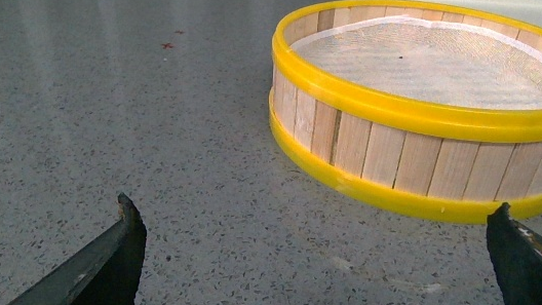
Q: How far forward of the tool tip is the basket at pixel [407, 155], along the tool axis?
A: 98 mm
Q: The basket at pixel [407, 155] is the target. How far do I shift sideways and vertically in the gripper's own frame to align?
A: Right 58 mm and down 41 mm
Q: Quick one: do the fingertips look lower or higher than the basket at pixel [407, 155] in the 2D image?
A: Lower
